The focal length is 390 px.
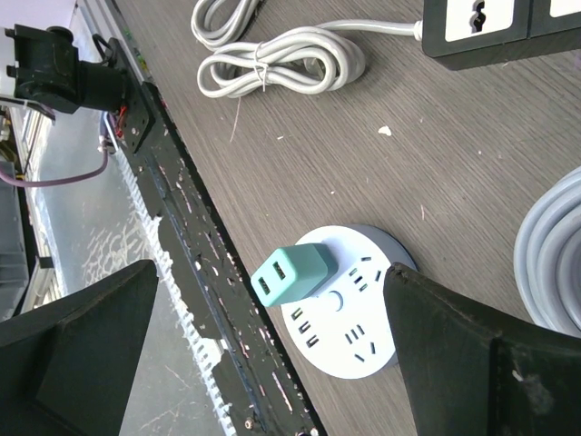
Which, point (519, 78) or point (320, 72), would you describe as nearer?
point (519, 78)

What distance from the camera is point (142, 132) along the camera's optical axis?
1.721 feet

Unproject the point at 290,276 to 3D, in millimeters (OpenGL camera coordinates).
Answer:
(-1, -37, -246)

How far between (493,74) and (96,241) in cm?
62.7

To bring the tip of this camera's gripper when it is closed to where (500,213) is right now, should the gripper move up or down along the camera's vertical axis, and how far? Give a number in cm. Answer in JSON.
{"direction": "up", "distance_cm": 2.2}

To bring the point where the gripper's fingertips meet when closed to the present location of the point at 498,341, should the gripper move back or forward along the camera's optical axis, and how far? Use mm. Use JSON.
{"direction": "back", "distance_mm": 73}

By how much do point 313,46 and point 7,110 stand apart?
1.251 m

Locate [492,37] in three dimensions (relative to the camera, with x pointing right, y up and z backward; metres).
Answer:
(0.105, 0.094, -0.208)

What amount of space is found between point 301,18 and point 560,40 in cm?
20.6

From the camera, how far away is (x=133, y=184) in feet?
1.819

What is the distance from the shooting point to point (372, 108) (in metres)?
0.292

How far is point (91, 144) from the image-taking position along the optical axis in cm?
68.0

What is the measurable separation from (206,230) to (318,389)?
207mm

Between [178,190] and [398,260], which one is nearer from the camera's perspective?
[398,260]

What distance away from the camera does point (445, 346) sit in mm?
97

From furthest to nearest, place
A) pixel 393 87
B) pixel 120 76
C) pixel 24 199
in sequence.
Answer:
pixel 24 199, pixel 120 76, pixel 393 87

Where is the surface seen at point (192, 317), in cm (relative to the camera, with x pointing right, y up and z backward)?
(-11.4, -11.5, -44.9)

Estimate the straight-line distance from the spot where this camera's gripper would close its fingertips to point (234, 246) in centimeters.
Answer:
27.2

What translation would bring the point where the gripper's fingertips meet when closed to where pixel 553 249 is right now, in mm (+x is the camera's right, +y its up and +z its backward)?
(130, 5, -35)

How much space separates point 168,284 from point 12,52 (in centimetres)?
32.2

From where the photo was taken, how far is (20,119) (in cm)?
105.3

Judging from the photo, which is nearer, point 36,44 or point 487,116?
point 487,116

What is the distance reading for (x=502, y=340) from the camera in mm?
76

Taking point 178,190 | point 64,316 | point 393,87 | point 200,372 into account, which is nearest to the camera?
point 64,316

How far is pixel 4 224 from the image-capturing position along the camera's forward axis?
103.9 cm

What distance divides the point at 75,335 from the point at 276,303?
0.599 ft

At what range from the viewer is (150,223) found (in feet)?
1.705
